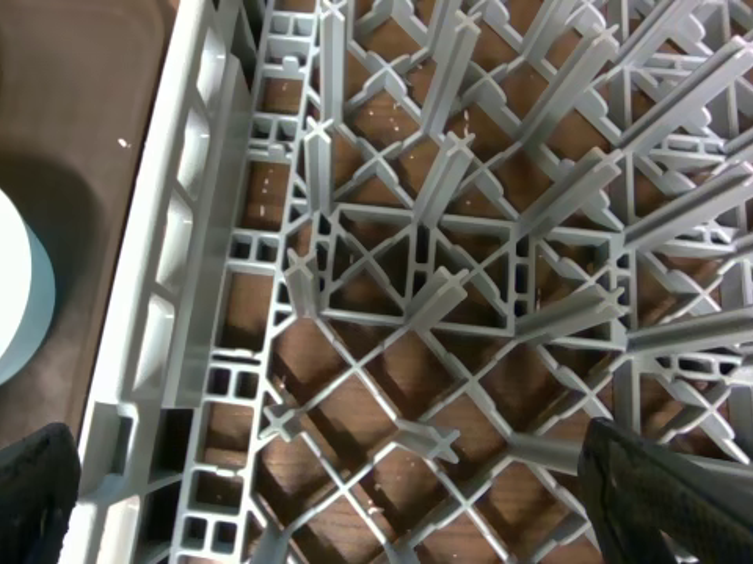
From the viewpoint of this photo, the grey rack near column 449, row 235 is 265 mm away.
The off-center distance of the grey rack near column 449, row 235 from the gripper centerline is 67 mm right.
